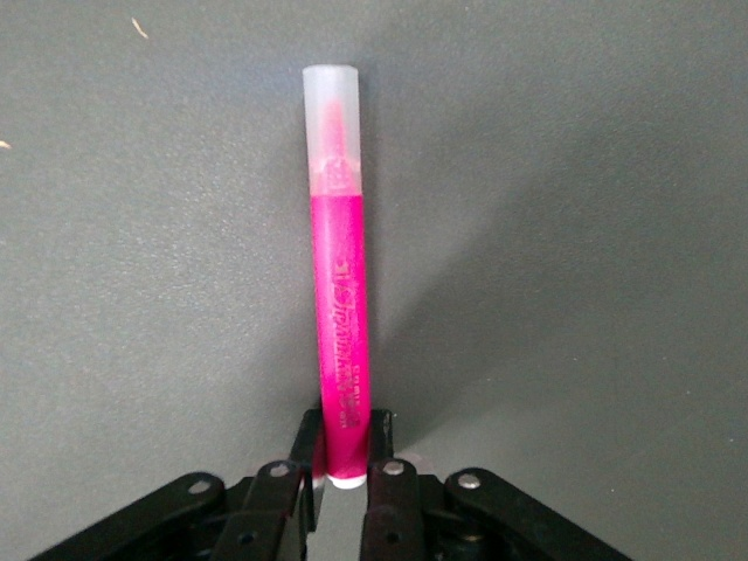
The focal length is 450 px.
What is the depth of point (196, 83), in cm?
13.6
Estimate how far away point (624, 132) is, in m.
0.15
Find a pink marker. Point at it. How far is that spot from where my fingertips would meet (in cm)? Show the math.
Where the fingertips would meet: at (349, 456), depth: about 16.4 cm
Pink marker: at (339, 291), depth: about 13.5 cm
Forward = object depth - fingertip depth = 13.5 - 16.4 = -2.9 cm
Right of the fingertips: about -0.1 cm
Down from the fingertips: about -6.0 cm
Distance = sqrt(forward^2 + right^2 + down^2) = sqrt((-2.9)^2 + (-0.1)^2 + (-6.0)^2) = 6.7 cm
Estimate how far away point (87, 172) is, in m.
0.14
